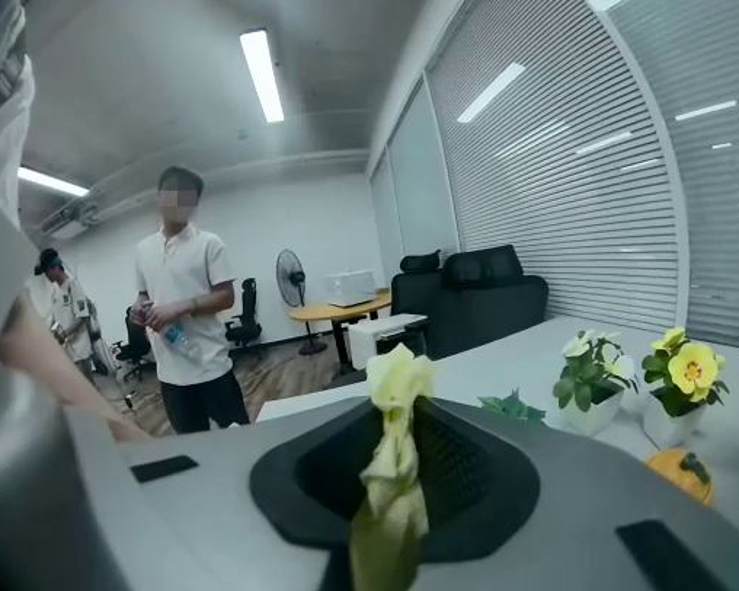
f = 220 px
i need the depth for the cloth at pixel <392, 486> About 0.09 metres
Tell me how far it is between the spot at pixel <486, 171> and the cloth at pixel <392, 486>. About 1.22 metres
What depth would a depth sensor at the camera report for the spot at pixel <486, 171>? About 0.90 metres
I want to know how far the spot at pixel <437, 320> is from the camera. About 0.96 metres
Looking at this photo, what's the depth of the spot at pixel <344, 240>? About 3.38 metres
